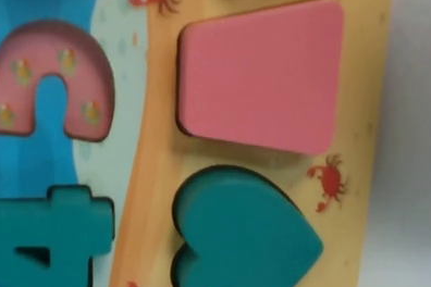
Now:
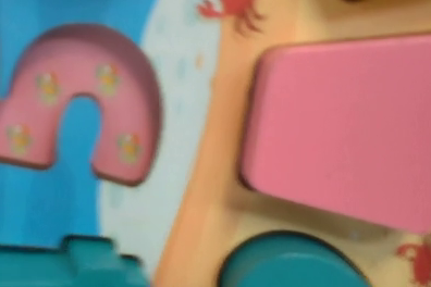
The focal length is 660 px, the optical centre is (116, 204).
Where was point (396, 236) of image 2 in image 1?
[305, 161]
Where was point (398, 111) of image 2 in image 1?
[288, 62]
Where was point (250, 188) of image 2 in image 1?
[187, 133]
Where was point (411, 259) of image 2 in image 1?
[320, 177]
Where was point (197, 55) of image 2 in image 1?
[134, 35]
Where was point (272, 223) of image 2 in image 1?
[209, 160]
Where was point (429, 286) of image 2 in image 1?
[337, 197]
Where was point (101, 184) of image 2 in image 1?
[73, 143]
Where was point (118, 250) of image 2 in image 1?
[92, 194]
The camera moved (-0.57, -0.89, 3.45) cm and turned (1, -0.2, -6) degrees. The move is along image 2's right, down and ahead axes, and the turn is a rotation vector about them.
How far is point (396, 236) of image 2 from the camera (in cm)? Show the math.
Same point in image 1: (305, 161)
Lens distortion: small
With the camera's turn undone = (305, 161) rotated by (-1, 0.2, 6) degrees = (310, 193)
Disparity in x = 310 - 396 = -86 px
Pixels from centre = 310 - 116 = 194 px
Depth = (focal length * move right - pixels from centre * move ahead) / disparity = (660 * (-0.57) - 194 * 3.45) / (-86) = (-376.2 - 669.3) / (-86) = -1045.5 / (-86) = 12.2 cm
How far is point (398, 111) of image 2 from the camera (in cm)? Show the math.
Same point in image 1: (288, 62)
Lens distortion: small
With the camera's turn undone = (288, 62) rotated by (-1, 0.2, 6) degrees = (303, 93)
Disparity in x = 303 - 398 = -95 px
Pixels from centre = 303 - 116 = 187 px
Depth = (focal length * move right - pixels from centre * move ahead) / disparity = (660 * (-0.57) - 187 * 3.45) / (-95) = (-376.2 - 645.15) / (-95) = -1021.35 / (-95) = 10.8 cm
